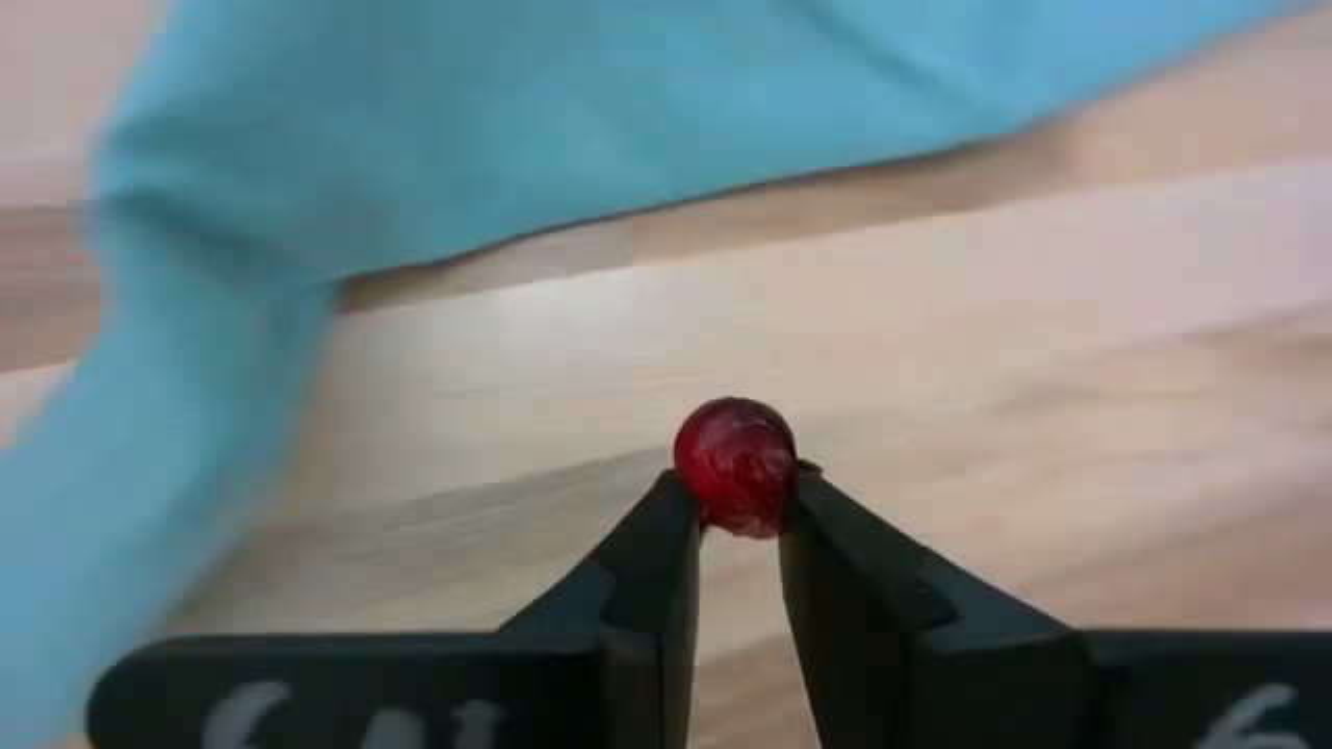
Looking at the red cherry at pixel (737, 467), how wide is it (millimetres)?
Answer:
18 millimeters
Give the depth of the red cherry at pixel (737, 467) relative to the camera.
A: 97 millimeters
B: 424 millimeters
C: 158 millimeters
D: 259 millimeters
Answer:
A: 97 millimeters
